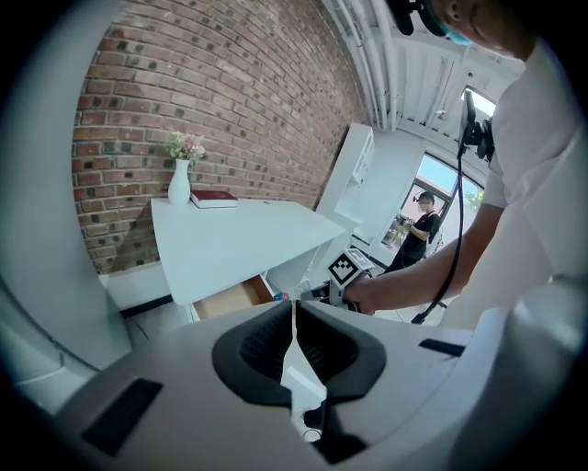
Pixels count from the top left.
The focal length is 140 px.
the surface at (246, 211)–the surface at (410, 271) distance	0.79 m
farther object (the surface at (355, 138) | the surface at (389, 189))	the surface at (389, 189)
the surface at (355, 138) / the surface at (389, 189) distance	1.48 m
